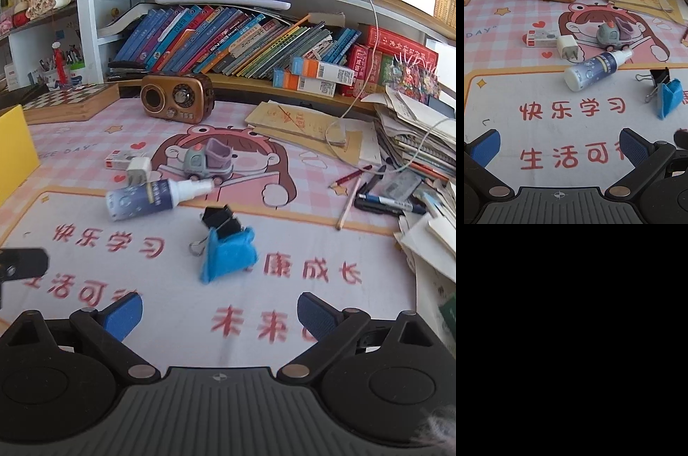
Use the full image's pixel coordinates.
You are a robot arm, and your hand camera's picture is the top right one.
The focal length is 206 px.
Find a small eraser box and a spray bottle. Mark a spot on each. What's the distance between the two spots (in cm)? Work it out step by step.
Small eraser box: pixel (539, 39), depth ~ 32.5 cm
Spray bottle: pixel (594, 69), depth ~ 26.5 cm
Difference across the image ~ 9.4 cm
Depth difference = 32.5 - 26.5 = 6.0 cm
Distance = sqrt(difference across the image**2 + depth difference**2) = sqrt(9.4**2 + 6.0**2) = 11.2 cm
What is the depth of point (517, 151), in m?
0.22
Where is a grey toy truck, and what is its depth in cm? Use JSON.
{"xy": [611, 36], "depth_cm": 31.8}
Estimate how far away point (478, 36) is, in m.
0.35
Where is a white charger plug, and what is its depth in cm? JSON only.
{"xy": [567, 47], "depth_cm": 30.2}
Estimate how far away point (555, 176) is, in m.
0.20
